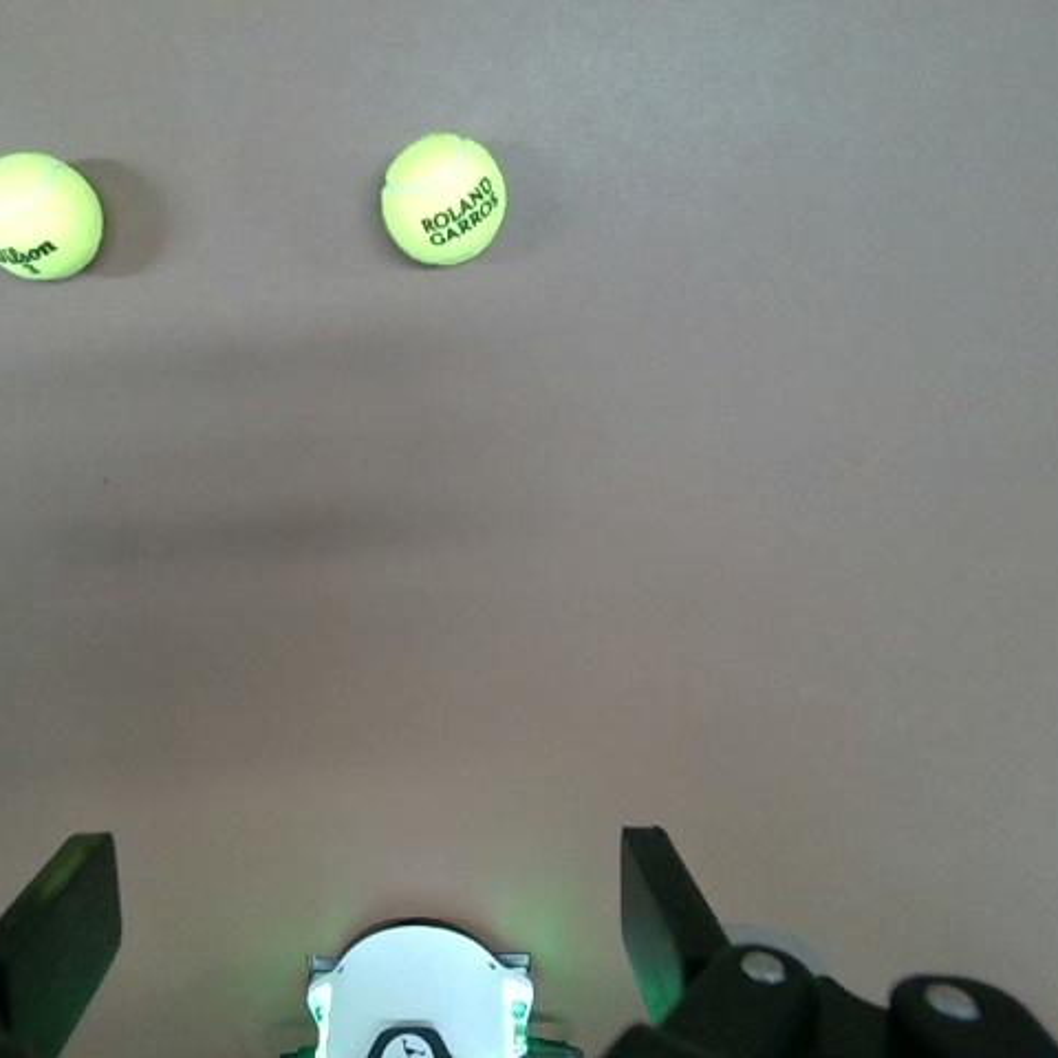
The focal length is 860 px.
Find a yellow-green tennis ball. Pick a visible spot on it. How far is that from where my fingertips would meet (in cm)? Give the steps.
Where the fingertips would meet: at (370, 843), depth ≈ 16.4 cm
Yellow-green tennis ball: at (36, 214), depth ≈ 45.1 cm
Ahead = object depth - fingertip depth = 45.1 - 16.4 = 28.7 cm
Right of the fingertips ≈ -19.7 cm
Down from the fingertips ≈ -22.9 cm
Total distance = sqrt(ahead^2 + right^2 + down^2) = sqrt(28.7^2 + (-19.7)^2 + (-22.9)^2) = 41.7 cm
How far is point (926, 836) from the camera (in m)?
0.644
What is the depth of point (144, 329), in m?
0.532
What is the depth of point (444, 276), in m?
0.515
